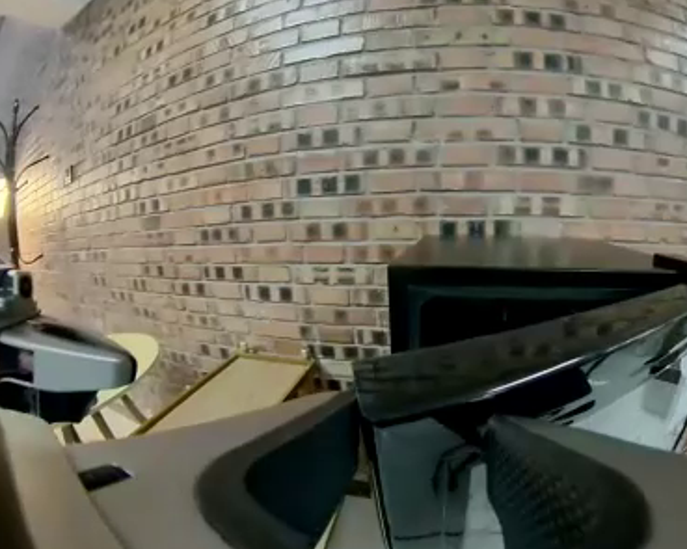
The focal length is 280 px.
The surface at (345, 103) vs the surface at (295, 209), which is nearer the lens?
=> the surface at (345, 103)
Please compute the straight-line distance between the surface at (295, 209) and the surface at (483, 272).
=> 61.9 centimetres
Depth to the surface at (181, 200), please.
=> 93.8 centimetres
What's the range from the camera to the surface at (395, 36)?
=> 56.9 centimetres
whats closer to the camera the surface at (483, 272) or the surface at (399, 99)
=> the surface at (483, 272)
I need to know: is the surface at (252, 250) over 45 centimetres from the camera?
=> yes
